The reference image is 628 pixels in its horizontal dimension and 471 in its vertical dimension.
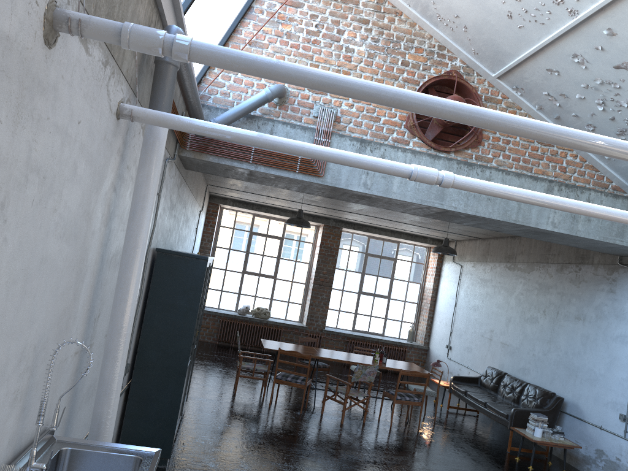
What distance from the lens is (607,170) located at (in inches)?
288

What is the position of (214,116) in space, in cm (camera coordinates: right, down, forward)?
(-119, -143, 656)

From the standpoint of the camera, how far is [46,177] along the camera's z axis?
7.65ft

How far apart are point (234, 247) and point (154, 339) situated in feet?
32.1

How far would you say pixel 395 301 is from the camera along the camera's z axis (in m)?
16.2

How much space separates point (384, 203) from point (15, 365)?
5591 millimetres

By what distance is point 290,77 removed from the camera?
218 cm

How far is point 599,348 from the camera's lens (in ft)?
28.4

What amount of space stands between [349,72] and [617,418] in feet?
20.8

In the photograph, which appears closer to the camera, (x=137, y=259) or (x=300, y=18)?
(x=137, y=259)

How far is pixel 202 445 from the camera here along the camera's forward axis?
21.9 feet

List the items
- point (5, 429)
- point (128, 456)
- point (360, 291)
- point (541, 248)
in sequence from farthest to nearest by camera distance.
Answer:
point (360, 291), point (541, 248), point (128, 456), point (5, 429)

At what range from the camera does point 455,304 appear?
1421 centimetres

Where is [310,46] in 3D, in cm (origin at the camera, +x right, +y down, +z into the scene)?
(-4, -239, 688)

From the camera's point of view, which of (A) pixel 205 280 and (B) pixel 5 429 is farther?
(A) pixel 205 280

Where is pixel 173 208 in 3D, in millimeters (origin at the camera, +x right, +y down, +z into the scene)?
(-1832, -349, 7111)

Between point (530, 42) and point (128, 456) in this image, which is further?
point (530, 42)

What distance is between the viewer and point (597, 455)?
27.1ft

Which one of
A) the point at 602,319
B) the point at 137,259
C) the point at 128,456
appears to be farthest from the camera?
the point at 602,319

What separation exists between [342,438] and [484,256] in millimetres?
6784

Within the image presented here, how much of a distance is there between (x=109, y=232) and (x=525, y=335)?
923 centimetres

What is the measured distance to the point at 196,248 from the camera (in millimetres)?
13284

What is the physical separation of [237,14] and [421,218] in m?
6.60
